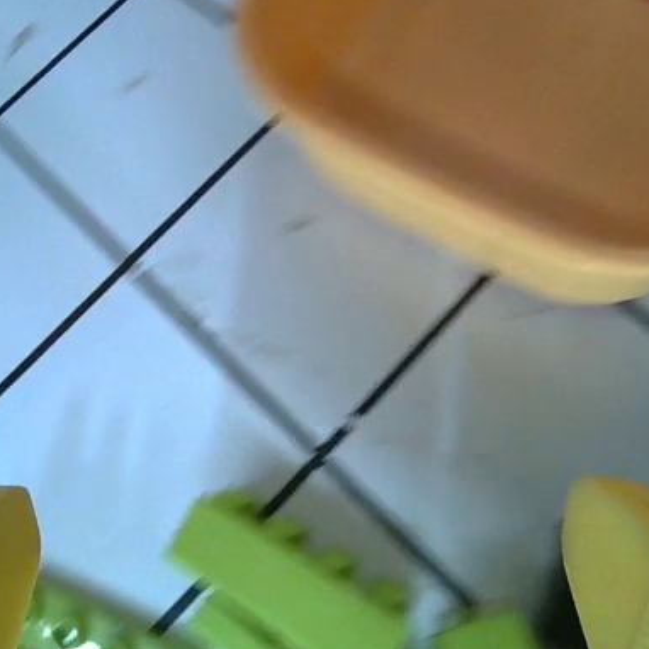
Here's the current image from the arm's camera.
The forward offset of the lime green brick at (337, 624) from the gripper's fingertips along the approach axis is 1.6 in.
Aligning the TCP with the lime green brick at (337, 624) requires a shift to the right.
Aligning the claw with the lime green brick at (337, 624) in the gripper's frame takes 0.5 in to the right and 3.1 in down.
